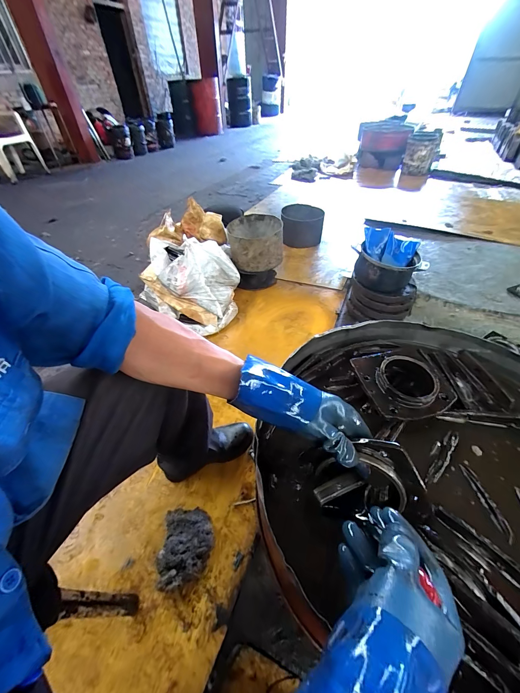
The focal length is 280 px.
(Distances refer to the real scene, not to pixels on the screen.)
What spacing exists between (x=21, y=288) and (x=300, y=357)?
48.3 centimetres

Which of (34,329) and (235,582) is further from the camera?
(235,582)

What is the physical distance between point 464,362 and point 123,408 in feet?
2.201

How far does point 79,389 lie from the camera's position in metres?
0.392

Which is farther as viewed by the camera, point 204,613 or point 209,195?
point 209,195

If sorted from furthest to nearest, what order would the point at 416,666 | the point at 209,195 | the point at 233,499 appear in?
the point at 209,195
the point at 233,499
the point at 416,666

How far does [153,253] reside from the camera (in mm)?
1227

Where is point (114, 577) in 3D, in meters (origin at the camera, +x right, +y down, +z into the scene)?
(-0.343, 0.543, 0.654)

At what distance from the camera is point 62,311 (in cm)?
29.0

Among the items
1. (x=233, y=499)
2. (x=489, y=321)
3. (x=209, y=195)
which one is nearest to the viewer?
(x=233, y=499)

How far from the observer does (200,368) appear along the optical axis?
38.9 centimetres

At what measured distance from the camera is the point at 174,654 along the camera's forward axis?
566 millimetres

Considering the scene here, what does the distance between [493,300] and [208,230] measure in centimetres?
148.5

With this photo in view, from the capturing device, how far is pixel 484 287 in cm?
145.5

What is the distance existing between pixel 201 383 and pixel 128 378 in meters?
0.110

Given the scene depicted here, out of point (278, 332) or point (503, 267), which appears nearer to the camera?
point (278, 332)

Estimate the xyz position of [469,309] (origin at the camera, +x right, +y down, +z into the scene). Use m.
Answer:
(0.916, -0.162, 1.219)

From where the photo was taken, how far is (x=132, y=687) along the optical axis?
536 mm

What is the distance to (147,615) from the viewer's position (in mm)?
611

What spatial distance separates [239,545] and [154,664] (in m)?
0.253

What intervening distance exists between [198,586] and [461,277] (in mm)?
1751

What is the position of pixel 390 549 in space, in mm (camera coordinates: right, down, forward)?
(114, 176, 242)

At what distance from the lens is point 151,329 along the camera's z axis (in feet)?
1.236
